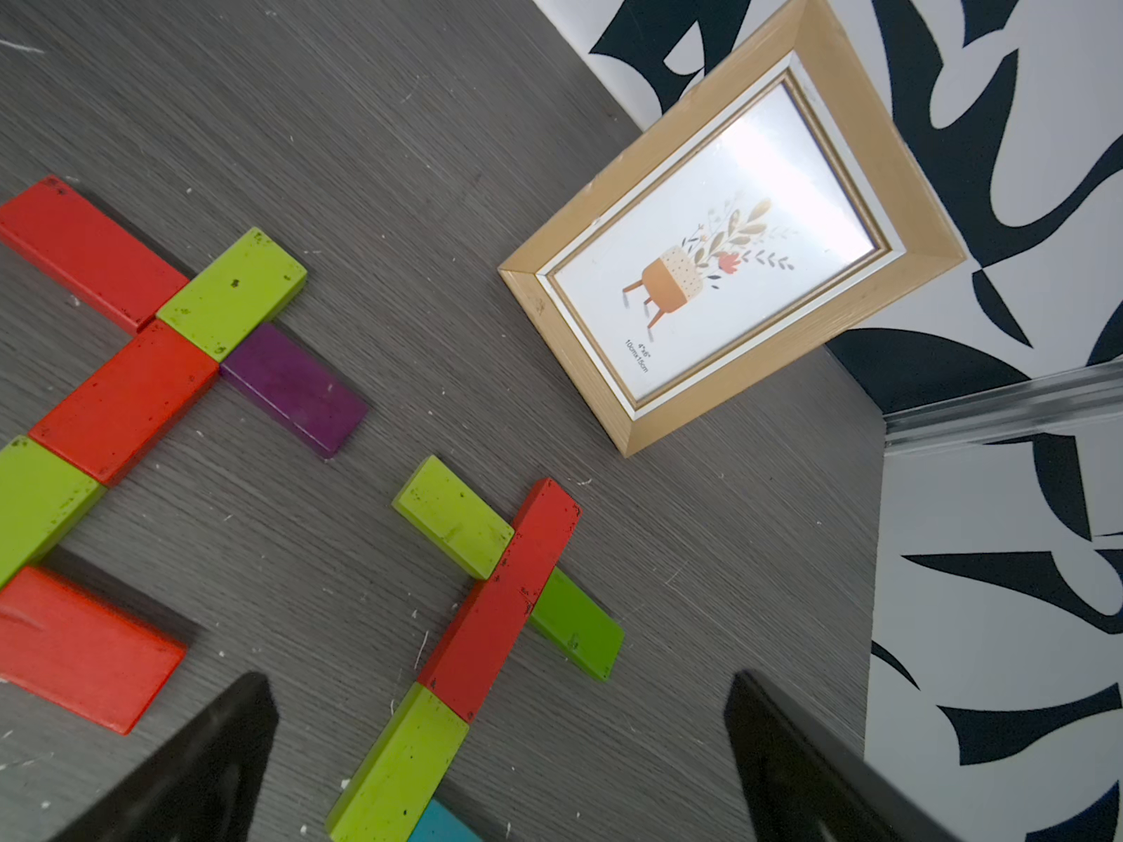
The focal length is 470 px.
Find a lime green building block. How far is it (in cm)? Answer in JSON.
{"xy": [377, 811], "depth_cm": 19.1}
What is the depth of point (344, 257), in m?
0.257
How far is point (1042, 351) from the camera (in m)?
0.445
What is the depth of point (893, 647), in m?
0.454
